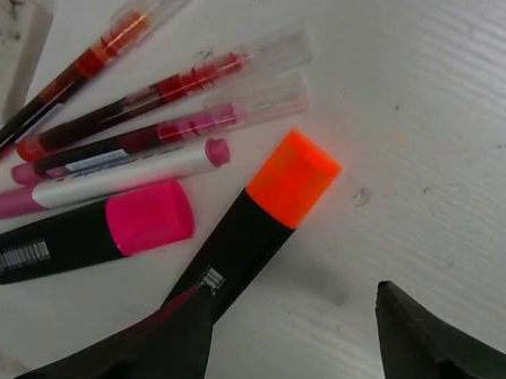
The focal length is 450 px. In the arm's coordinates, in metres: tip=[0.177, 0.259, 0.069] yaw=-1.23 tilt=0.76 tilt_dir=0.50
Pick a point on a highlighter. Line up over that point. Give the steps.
Highlighter: at (299, 172)
Where the gripper would land: (315, 264)
Error right in the picture ≈ -0.004 m
Error up in the picture ≈ 0.040 m
Picture right, in the arm's axes = (cos(yaw), sin(yaw)) = (cos(-1.23), sin(-1.23)) = (0.334, -0.942)
Picture up, in the arm's axes = (-sin(yaw), cos(yaw)) = (0.942, 0.334)
Move = error right * picture right + error up * picture up = -0.004 * (0.334, -0.942) + 0.040 * (0.942, 0.334) = (0.036, 0.017) m
Goal = tip + move = (0.177, 0.259) + (0.036, 0.017) = (0.213, 0.276) m
Length of the move = sqrt(0.036^2 + 0.017^2) = 0.040 m
Lined up before moving (within 0.02 m)? 0.040 >= 0.02, so no
